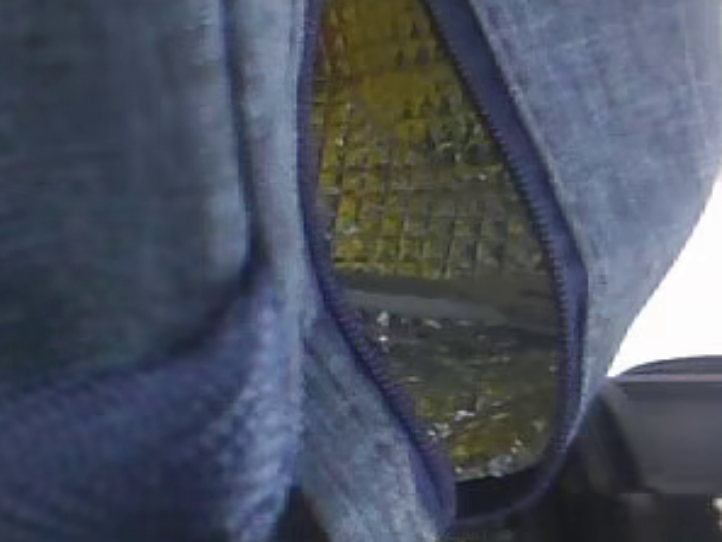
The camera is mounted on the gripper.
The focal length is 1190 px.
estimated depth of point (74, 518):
3.5 inches
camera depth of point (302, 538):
4.1 inches
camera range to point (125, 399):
3.6 inches
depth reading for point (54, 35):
3.3 inches
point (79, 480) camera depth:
3.5 inches
